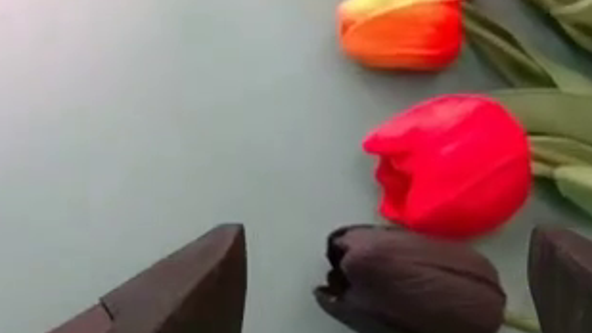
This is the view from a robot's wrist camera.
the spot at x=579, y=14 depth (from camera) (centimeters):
21.1
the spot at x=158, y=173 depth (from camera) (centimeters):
18.7
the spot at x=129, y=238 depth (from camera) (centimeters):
17.6
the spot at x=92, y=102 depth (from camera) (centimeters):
19.7
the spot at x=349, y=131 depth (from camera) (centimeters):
20.1
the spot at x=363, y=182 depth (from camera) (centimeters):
19.2
